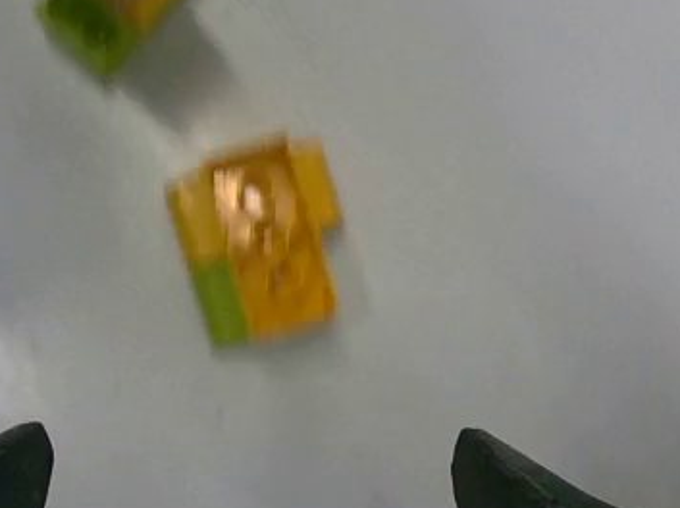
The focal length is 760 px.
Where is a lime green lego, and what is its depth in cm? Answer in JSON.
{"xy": [74, 16], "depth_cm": 27.1}
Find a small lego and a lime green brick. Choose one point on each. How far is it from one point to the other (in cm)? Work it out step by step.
Small lego: pixel (253, 212), depth ≈ 25.7 cm
Lime green brick: pixel (214, 279), depth ≈ 27.4 cm
Difference in the image plane ≈ 2.6 cm
Depth difference = 27.4 - 25.7 = 1.7 cm
Total distance = √(difference in the image plane² + depth difference²) = √(2.6² + 1.7²) = 3.1 cm
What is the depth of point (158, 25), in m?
0.290
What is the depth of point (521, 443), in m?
0.300
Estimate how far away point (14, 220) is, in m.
0.291
